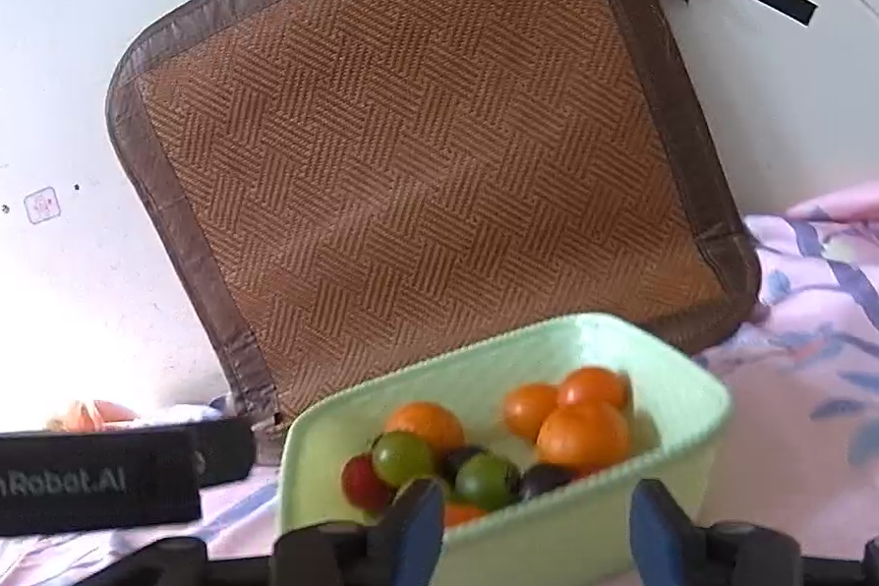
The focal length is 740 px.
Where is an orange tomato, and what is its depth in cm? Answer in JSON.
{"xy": [585, 436], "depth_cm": 30.3}
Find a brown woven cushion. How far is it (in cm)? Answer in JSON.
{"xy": [432, 129], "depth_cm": 46.2}
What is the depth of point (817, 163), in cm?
50.2
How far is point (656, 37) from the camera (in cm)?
44.6
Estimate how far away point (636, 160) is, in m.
0.467
